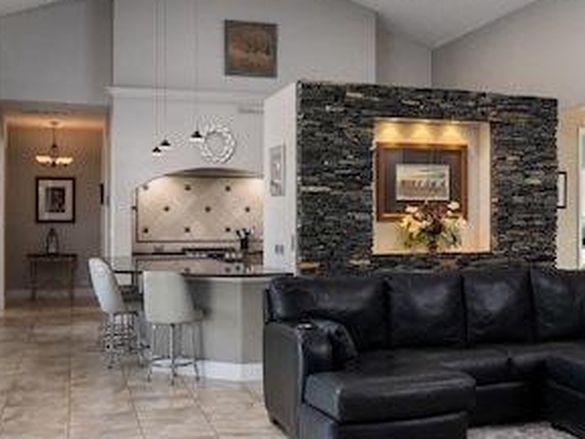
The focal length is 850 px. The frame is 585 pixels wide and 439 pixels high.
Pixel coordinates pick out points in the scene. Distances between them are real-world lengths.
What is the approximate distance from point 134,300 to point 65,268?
6.91m

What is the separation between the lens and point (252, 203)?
41.2 ft

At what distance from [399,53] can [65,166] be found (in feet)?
19.4

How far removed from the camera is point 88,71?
443 inches

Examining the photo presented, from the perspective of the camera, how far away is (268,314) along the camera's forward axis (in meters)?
5.18

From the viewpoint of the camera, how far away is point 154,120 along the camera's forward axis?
1107 cm

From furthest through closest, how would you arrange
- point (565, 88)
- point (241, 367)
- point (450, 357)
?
point (565, 88) > point (241, 367) > point (450, 357)

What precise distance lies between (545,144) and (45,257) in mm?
8701

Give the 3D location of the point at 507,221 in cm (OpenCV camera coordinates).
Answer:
(202, 2, 783)

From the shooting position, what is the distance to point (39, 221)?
14330mm

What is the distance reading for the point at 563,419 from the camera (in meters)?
4.61

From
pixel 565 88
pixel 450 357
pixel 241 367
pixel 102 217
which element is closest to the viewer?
pixel 450 357

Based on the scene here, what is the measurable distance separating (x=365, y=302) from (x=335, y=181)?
2.20 metres

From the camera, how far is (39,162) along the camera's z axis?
14335 millimetres

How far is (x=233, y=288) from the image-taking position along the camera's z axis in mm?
6810

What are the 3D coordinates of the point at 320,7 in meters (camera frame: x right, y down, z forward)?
(0.40, -2.81, 11.48)

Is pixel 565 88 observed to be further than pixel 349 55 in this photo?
No

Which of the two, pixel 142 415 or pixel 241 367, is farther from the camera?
pixel 241 367

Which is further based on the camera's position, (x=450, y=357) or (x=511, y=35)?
(x=511, y=35)

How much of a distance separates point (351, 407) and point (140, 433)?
1.70m

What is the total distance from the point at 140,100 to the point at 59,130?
12.6 feet

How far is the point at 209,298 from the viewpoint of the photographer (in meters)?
7.02

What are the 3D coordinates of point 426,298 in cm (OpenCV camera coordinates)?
(85, 50, 531)
